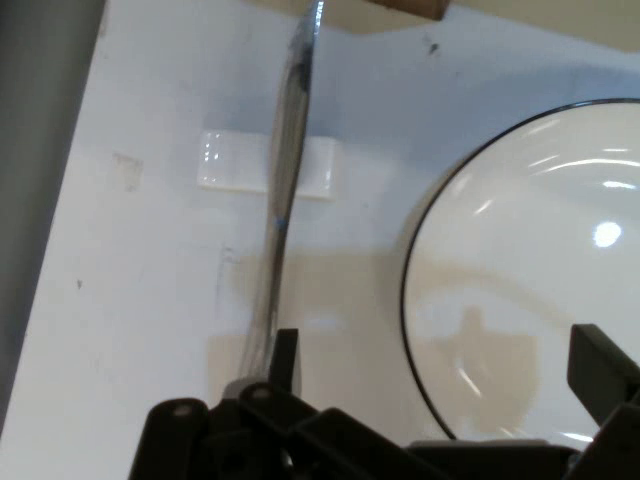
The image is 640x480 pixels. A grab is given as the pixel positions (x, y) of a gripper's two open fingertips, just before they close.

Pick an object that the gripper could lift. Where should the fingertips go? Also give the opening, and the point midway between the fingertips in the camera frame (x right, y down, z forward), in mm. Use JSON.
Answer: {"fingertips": [[202, 129], [340, 209]], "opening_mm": 90, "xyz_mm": [-27, -39, 327]}

